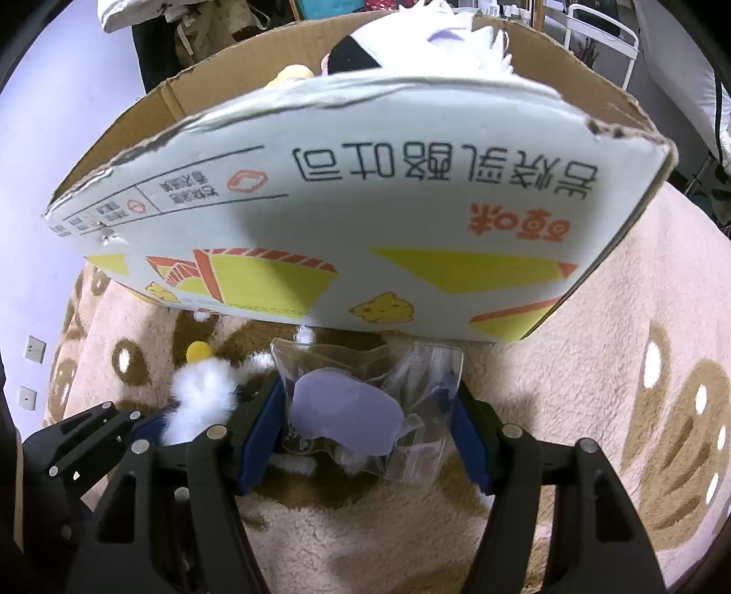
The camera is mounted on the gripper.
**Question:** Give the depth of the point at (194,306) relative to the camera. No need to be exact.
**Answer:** It's about 12 centimeters away.

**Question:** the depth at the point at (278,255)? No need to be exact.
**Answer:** It's about 6 centimeters away.

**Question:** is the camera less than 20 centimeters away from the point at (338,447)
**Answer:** Yes

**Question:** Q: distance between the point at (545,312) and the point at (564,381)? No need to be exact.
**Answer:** roughly 6 centimeters

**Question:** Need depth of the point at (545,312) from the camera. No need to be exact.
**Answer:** 7 centimeters from the camera.

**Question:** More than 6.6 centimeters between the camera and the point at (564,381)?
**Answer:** Yes

